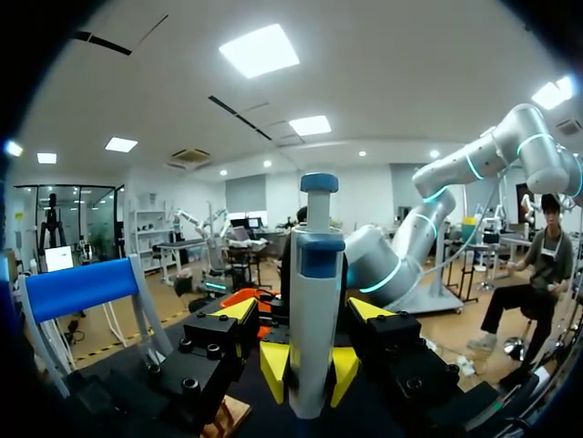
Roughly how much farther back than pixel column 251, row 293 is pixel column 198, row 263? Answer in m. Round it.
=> approximately 4.0 m
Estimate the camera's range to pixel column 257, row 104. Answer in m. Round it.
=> approximately 2.2 m
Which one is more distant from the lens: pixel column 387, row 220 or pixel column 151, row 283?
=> pixel column 387, row 220
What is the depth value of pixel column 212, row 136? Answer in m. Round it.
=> approximately 2.9 m
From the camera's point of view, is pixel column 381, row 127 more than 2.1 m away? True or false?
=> true
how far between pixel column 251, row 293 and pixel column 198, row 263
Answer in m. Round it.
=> approximately 4.8 m
